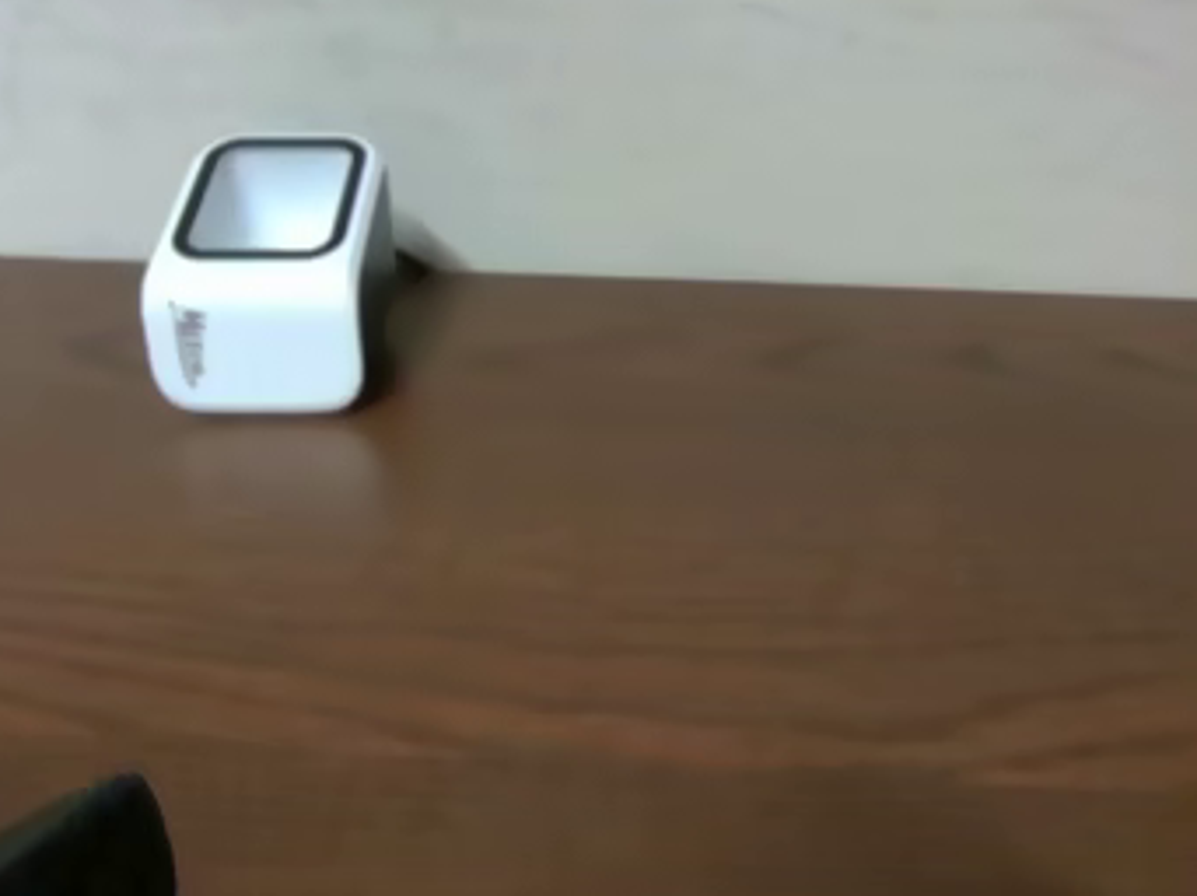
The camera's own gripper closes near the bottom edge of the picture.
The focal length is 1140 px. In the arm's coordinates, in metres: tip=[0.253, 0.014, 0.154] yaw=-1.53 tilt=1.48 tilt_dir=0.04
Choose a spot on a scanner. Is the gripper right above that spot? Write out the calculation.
Scanner: at (260, 278)
Where the gripper would land: below the image
Offset right in the image ≈ -0.186 m
Offset up in the image ≈ 0.363 m
Image right, in the arm's axes = (cos(yaw), sin(yaw)) = (cos(-1.53), sin(-1.53)) = (0.041, -0.999)
Image up, in the arm's axes = (-sin(yaw), cos(yaw)) = (0.999, 0.041)
Move = offset right × image right + offset up × image up = -0.186 × (0.041, -0.999) + 0.363 × (0.999, 0.041) = (0.355, 0.201) m
Goal = tip + move = (0.253, 0.014) + (0.355, 0.201) = (0.608, 0.215) m
Distance to move = √(0.355² + 0.201²) = 0.408 m
Lined up (within 0.02 m)? 0.408 ≥ 0.02, so no
